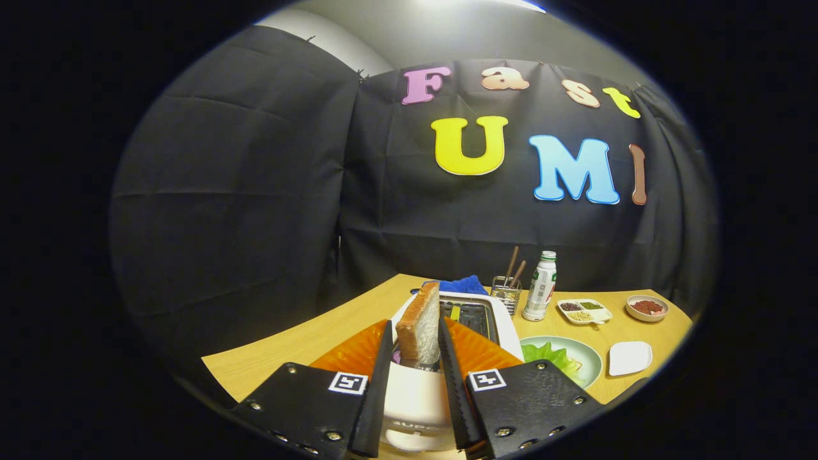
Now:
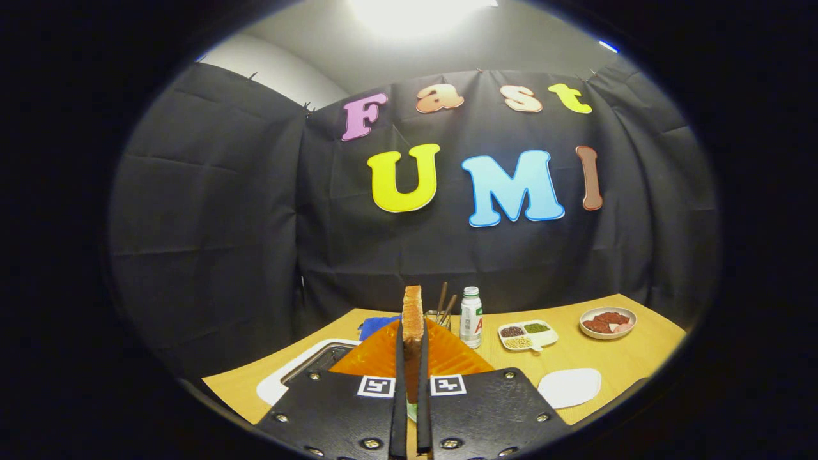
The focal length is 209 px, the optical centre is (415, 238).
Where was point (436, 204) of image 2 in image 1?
[501, 173]
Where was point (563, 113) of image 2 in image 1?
[617, 113]
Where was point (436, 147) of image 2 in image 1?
[504, 120]
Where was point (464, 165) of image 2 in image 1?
[531, 140]
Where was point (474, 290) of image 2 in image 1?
[552, 254]
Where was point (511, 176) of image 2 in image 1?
[575, 158]
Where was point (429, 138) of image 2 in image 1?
[496, 112]
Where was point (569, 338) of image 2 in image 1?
[620, 317]
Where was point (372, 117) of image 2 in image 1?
[435, 86]
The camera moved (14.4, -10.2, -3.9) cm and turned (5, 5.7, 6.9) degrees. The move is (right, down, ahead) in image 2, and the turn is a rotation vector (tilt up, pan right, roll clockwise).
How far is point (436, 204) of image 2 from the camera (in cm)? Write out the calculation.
In image 1: (501, 173)
Lens distortion: too large to triangulate
Estimated depth ≈ 79.6 cm
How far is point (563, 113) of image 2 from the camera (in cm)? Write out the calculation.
In image 1: (617, 113)
Lens distortion: too large to triangulate
Estimated depth ≈ 61.0 cm
